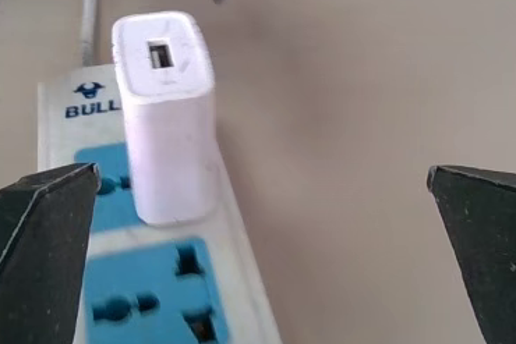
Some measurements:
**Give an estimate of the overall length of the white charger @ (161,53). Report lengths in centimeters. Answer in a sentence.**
End to end, the white charger @ (161,53) spans about 6.6 cm.

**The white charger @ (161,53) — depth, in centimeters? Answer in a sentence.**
Looking through the camera, the white charger @ (161,53) is about 16.2 cm away.

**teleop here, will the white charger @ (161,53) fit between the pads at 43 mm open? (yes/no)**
yes

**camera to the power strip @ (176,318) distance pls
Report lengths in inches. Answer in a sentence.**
The estimated depth of the power strip @ (176,318) from the camera is 5.9 in.

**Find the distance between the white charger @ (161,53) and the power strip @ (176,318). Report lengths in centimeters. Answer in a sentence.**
The direct distance between the white charger @ (161,53) and the power strip @ (176,318) works out to 7.5 cm.

